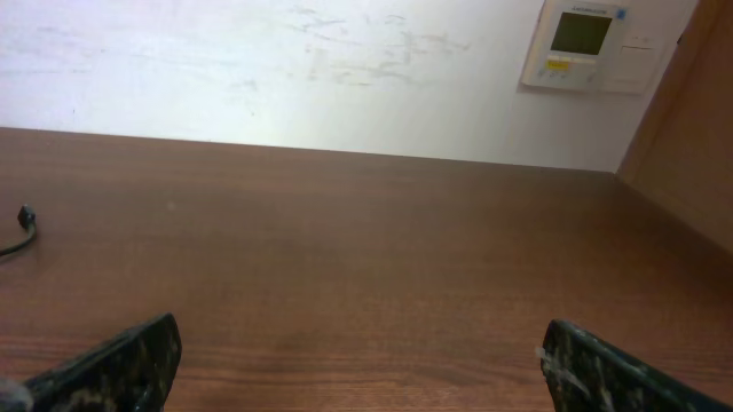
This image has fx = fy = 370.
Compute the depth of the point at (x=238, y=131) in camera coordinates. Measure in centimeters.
59.4 centimeters.
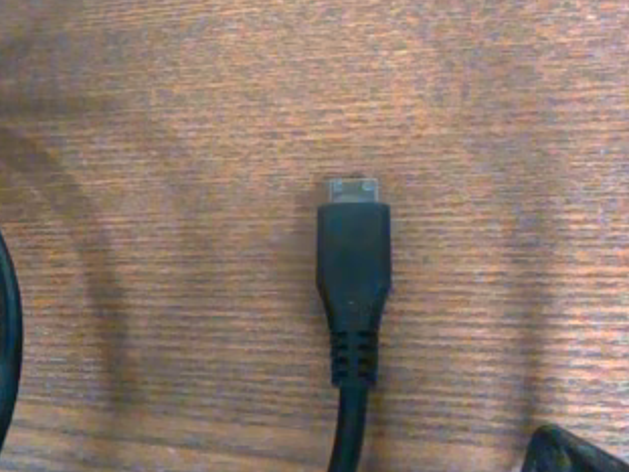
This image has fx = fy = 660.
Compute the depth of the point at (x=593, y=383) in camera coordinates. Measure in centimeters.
13.8 centimeters.
